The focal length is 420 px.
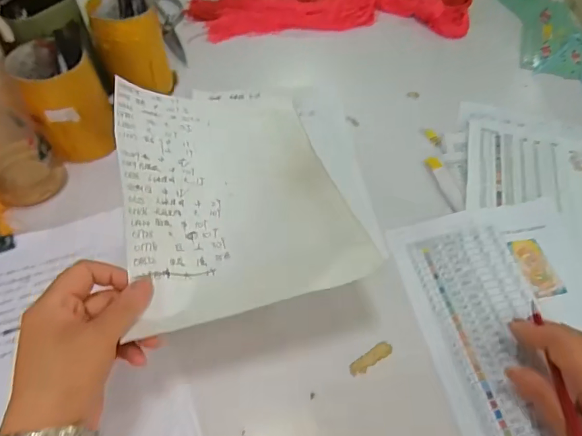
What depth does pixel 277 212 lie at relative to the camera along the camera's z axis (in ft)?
1.369

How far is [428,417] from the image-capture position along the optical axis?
1.182ft

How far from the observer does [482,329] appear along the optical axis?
400 millimetres

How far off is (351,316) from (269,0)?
586 millimetres

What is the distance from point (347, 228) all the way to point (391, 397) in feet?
0.515

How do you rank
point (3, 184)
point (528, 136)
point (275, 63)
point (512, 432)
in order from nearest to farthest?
point (512, 432)
point (3, 184)
point (528, 136)
point (275, 63)

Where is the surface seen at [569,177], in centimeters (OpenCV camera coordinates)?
(35.4, -5.2, 51.2)

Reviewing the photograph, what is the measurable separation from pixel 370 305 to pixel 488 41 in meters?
0.536

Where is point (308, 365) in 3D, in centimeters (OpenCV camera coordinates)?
(1.6, 13.7, 38.8)

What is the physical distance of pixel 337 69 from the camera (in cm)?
66.4

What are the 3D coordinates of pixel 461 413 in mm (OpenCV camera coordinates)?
(150, 172, 360)

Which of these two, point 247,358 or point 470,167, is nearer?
point 247,358

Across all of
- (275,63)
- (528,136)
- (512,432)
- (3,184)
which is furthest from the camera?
(275,63)

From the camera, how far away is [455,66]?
65.4cm

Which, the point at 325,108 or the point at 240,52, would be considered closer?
the point at 325,108

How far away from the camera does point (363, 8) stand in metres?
0.725

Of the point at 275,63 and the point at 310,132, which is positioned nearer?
the point at 310,132

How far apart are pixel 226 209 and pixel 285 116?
157 mm

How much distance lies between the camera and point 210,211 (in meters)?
0.419

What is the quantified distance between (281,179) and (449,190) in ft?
0.695

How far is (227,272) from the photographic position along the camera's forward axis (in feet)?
1.235

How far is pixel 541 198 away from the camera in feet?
1.627

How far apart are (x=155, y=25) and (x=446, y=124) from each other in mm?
411
